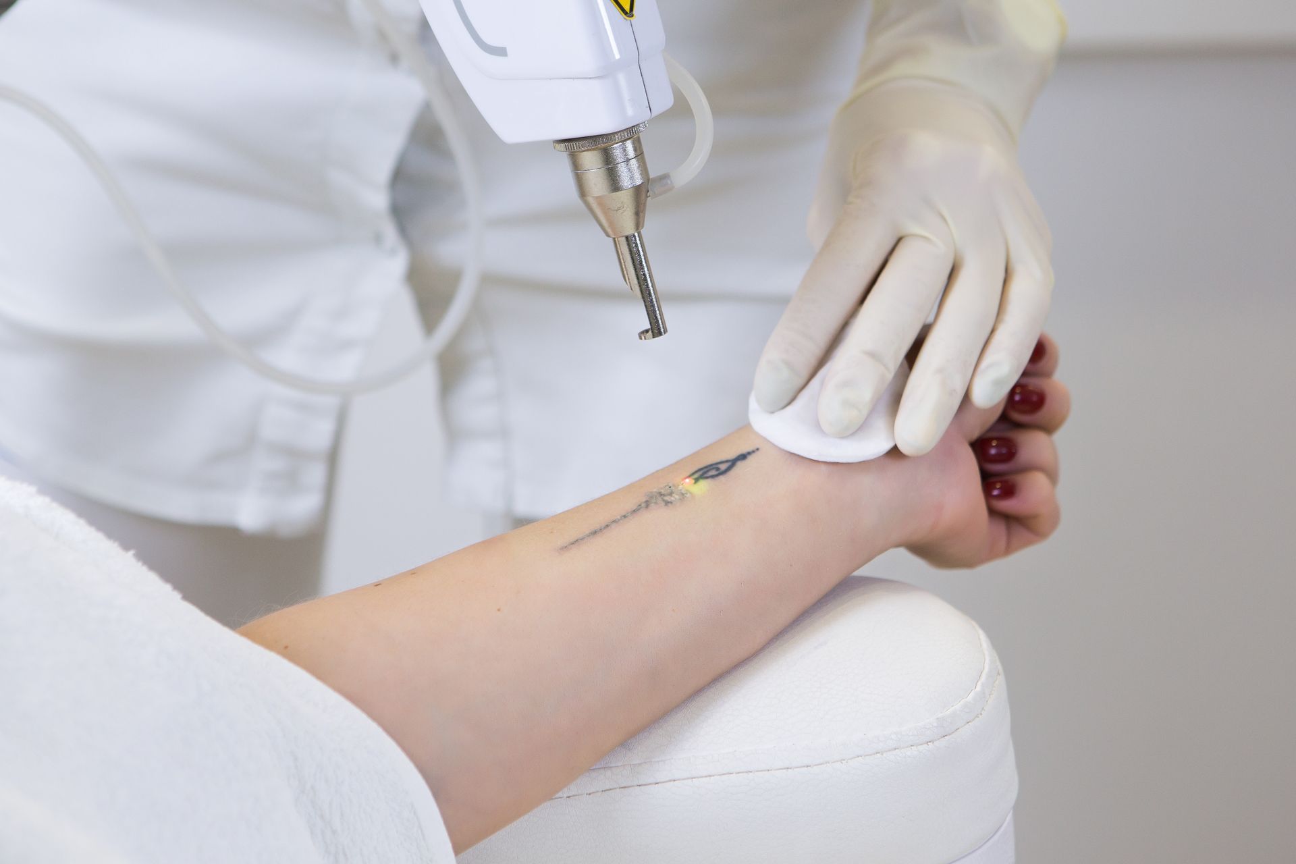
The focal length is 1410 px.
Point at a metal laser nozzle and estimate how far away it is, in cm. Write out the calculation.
Pixel: (618, 206)
Opposite edges: (598, 136), (657, 335)
Apparent span = √((657 − 598)² + (335 − 136)²) = 208 px
Actual span ≈ 10.0 cm
Depth = focal length × actual span / apparent span = 1410 × 10.0 / 208 = 67.8 cm
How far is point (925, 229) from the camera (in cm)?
92.0
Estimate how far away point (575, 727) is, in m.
0.676
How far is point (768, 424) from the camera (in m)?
0.843
